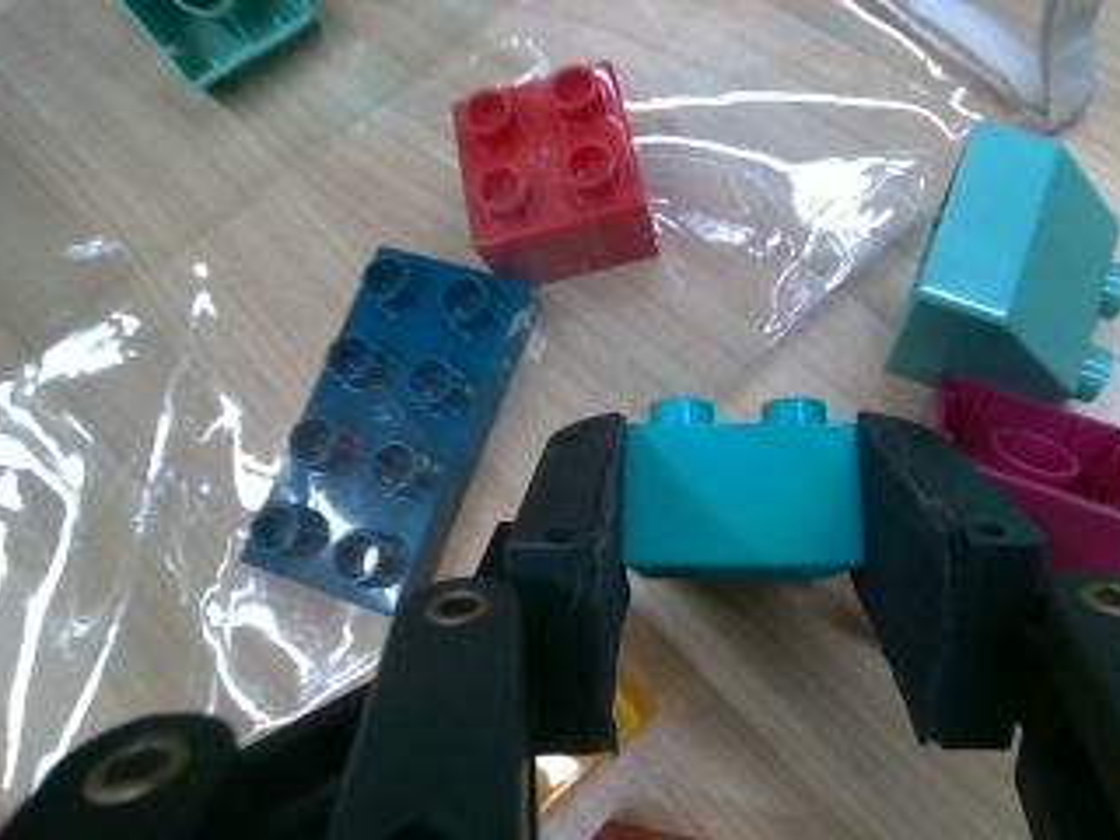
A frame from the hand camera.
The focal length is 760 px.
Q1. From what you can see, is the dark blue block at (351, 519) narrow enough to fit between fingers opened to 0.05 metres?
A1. yes

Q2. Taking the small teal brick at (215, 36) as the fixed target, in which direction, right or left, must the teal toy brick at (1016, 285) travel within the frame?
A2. left

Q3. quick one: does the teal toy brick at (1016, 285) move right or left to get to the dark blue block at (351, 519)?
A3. left

